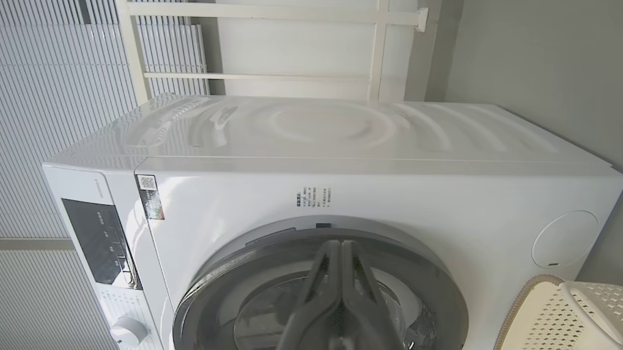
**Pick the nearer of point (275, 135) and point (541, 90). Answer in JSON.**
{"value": "point (275, 135)"}

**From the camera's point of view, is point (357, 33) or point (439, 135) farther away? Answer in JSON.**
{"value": "point (357, 33)"}

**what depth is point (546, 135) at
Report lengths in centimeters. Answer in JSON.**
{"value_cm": 61.6}

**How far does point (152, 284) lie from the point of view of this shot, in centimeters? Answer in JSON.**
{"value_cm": 52.0}

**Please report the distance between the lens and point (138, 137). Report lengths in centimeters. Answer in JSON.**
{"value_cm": 56.2}

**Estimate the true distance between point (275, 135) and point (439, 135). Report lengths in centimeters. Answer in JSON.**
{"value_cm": 28.3}

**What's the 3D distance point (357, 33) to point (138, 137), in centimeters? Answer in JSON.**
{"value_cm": 94.8}

